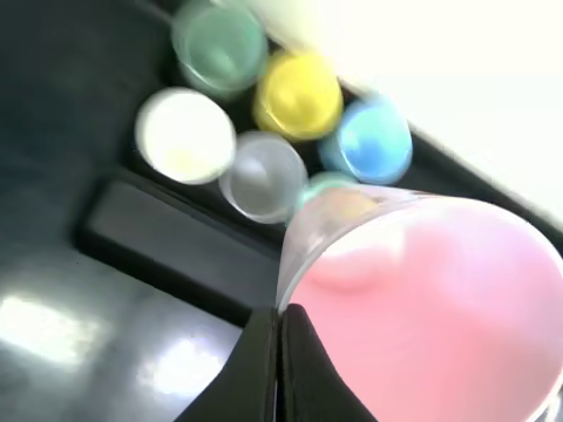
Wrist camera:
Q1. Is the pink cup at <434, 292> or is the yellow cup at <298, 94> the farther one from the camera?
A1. yellow cup

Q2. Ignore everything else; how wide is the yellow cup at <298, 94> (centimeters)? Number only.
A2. 8.2

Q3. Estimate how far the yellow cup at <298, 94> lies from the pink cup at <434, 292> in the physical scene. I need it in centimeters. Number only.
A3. 25.2

